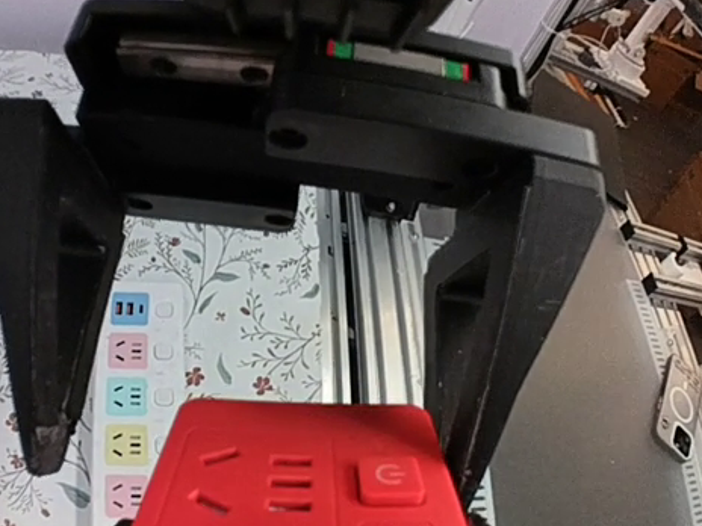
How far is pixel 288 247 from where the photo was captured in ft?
1.846

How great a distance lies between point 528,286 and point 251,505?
0.217 feet

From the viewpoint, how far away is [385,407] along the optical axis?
11.5 centimetres

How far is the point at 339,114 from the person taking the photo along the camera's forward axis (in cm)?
9.1

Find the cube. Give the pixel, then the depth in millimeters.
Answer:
(300,523), 80 millimeters

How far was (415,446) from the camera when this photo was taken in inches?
4.04

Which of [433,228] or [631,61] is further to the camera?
[631,61]

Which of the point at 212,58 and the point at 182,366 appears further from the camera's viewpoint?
the point at 182,366

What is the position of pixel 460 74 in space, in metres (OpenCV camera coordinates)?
(0.024, -0.039, 0.102)

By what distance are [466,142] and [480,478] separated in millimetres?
69

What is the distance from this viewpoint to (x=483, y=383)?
0.100 meters

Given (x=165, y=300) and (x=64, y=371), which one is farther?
(x=165, y=300)

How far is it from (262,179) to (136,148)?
0.034 metres

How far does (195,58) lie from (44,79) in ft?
2.229

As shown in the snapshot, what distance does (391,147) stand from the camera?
0.100 metres

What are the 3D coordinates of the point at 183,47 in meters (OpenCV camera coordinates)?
(-0.033, -0.045, 0.096)

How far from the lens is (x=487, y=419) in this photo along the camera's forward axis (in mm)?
100

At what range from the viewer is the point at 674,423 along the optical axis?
23.33 inches
